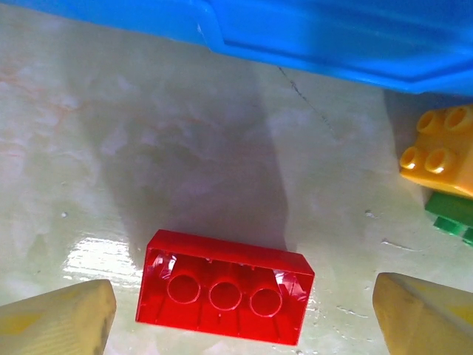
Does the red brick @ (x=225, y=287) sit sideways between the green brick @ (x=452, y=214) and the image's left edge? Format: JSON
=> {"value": "yes"}
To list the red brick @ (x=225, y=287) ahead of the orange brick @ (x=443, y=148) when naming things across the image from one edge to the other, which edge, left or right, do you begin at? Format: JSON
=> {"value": "left"}
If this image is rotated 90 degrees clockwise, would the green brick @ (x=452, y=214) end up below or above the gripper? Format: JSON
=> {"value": "below"}
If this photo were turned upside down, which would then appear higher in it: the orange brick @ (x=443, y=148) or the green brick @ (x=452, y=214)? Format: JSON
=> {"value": "the green brick"}
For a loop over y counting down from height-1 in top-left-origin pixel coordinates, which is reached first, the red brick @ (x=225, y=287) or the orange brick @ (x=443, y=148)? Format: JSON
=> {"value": "the red brick"}
